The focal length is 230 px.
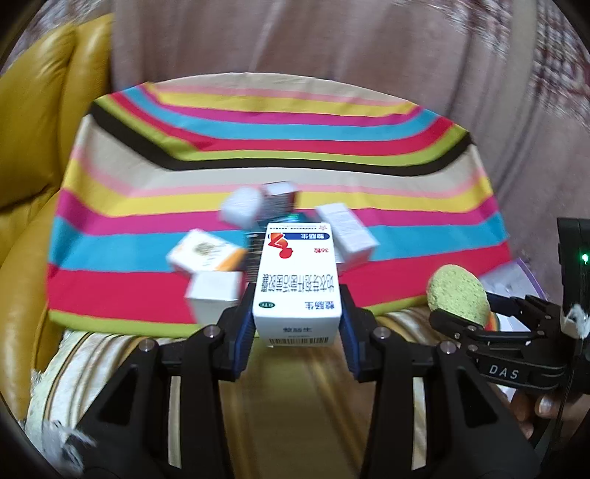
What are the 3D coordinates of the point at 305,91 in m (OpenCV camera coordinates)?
(0.023, -0.396, 0.553)

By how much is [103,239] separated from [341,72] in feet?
2.32

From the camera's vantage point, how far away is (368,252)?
0.832 ft

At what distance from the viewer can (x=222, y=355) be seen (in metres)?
0.07

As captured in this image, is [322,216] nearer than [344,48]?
Yes

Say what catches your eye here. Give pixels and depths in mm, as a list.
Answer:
- striped cloth (273, 122): 546 mm
- white box (297, 283): 110 mm

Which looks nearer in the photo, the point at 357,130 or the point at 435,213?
the point at 435,213

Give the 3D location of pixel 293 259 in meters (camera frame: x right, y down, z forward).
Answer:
(-0.002, 0.015, 0.120)

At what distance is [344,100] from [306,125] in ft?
0.53

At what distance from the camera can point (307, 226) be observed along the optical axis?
0.447 feet

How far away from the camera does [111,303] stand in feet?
0.58

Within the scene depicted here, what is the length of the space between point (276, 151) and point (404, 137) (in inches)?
14.64

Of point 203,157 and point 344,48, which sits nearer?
point 203,157

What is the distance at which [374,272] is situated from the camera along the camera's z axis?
0.864 feet

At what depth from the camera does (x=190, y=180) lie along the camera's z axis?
353 millimetres

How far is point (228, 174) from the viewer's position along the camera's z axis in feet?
1.25

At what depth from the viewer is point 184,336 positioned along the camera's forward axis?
0.17 metres

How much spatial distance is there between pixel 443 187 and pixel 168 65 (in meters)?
0.77
